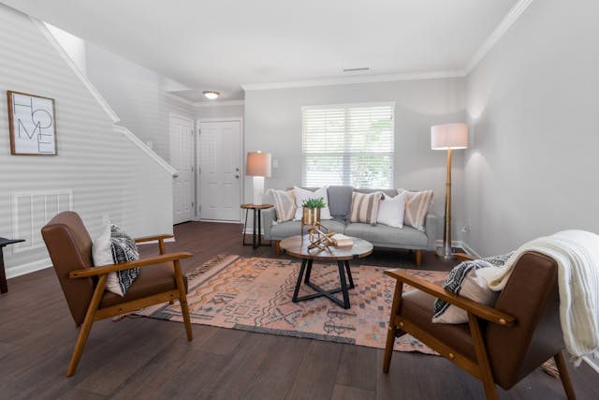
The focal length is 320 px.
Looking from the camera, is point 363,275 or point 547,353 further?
point 363,275

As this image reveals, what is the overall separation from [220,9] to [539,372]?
11.7 ft

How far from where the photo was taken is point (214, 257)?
155 inches

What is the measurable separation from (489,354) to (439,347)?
0.25 metres

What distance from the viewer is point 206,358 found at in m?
1.84

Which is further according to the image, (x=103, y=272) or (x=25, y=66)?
(x=25, y=66)

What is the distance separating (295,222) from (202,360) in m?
2.46

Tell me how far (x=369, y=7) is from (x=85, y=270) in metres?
2.95

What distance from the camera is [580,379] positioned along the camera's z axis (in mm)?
1698

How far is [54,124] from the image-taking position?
136 inches

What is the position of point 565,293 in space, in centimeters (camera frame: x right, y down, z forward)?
(86, 30, 102)

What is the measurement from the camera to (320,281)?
10.0ft

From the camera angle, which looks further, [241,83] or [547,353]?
[241,83]

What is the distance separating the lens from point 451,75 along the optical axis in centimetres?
448

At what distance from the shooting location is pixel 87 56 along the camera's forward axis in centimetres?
470

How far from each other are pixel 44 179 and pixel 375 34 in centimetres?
384

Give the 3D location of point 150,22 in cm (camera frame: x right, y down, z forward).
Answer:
(-149, -178, 318)

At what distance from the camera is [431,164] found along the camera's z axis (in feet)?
15.1

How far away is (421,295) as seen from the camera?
1668mm

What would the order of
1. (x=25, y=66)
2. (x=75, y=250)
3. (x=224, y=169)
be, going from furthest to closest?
(x=224, y=169), (x=25, y=66), (x=75, y=250)

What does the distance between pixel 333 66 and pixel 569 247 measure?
12.6 ft

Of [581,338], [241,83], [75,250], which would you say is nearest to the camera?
[581,338]

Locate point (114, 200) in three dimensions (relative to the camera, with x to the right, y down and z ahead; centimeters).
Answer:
(-246, 0, 423)
